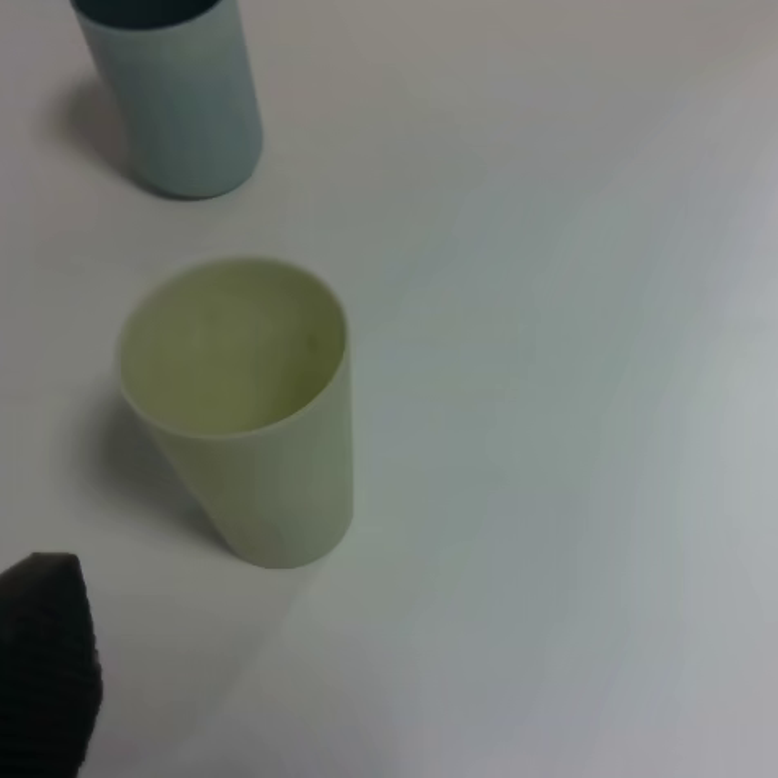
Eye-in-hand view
> To retreat from the pale yellow-green plastic cup at x=234, y=352, should a gripper at the image's centre head right or left in the picture?
Right
> Relative to the gripper in the camera image, which side does the pale yellow-green plastic cup at x=234, y=352 occupy, left or right?
Left
> For someone behind the camera facing the same way, is the teal cup at x=169, y=51 on their left-hand side?
Yes
> To centre the teal cup at x=169, y=51 by extending the frame, which side should I extend, left or right?
Left
